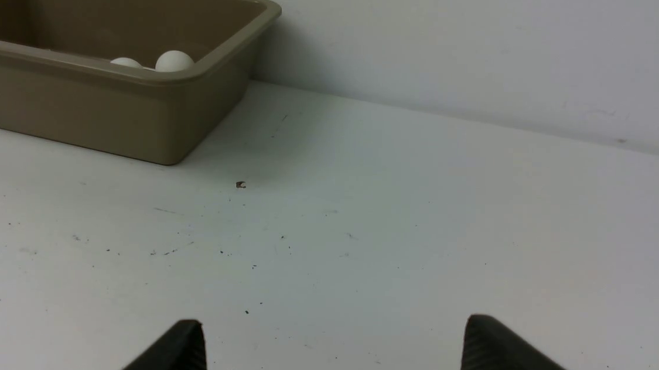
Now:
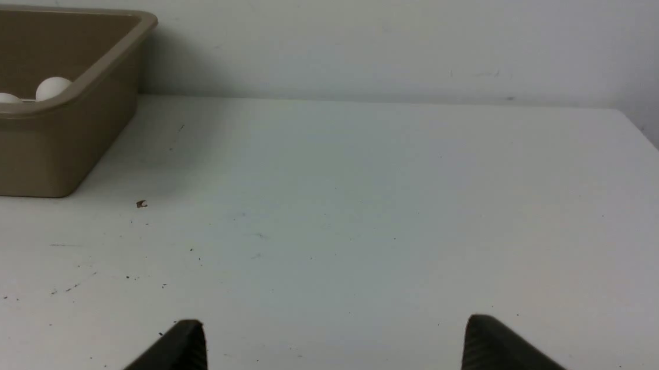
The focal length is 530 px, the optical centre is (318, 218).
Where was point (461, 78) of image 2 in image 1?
[575, 111]
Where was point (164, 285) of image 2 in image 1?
[253, 266]
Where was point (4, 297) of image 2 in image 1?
[107, 249]
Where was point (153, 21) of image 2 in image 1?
[278, 11]
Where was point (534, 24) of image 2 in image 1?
out of view
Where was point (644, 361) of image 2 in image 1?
out of view
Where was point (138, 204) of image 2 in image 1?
[237, 184]
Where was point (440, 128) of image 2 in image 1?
[546, 159]
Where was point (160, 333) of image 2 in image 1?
[245, 311]
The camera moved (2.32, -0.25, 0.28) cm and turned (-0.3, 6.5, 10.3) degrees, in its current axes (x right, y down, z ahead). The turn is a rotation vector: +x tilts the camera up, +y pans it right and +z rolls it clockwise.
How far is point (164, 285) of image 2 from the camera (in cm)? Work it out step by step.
In image 1: (253, 266)
Lens distortion: small
Corrected for the turn = (253, 266) rotated by (0.3, -6.5, -10.3) degrees = (201, 281)
Disparity in x = 201 − 164 = 37 px
Pixels from centre = 201 − 318 = -117 px
Depth = (focal length × move right − pixels from centre × move ahead) ÷ disparity = (530 × 2.32 − (-117) × 0.28) ÷ 37 = (1229.6 − (-32.76)) ÷ 37 = 1262.36 ÷ 37 = 34.1 cm
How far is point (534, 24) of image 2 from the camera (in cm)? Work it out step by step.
In image 1: out of view, so can't triangulate
Estimated depth ≈ 53.7 cm
